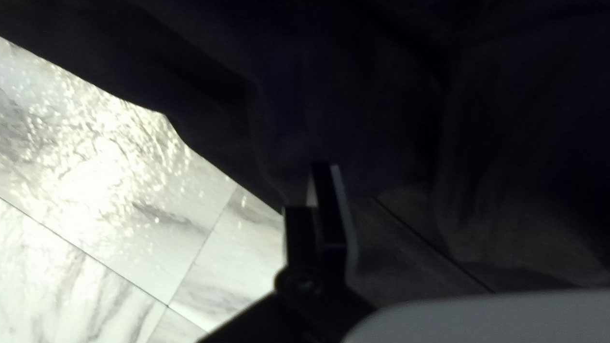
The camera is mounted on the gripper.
pixel [142, 123] depth estimate (mm) ... 203
straight-line distance pixel [432, 189] to pixel [240, 57] (mm) ... 78
depth of pixel [89, 145] (mm) ... 209
depth of pixel [519, 326] (mm) ... 75
pixel [432, 189] camera distance (mm) ... 180
farther of pixel [132, 135] and pixel [240, 57] ... pixel [132, 135]
pixel [189, 341] z distance from camera (mm) ... 225
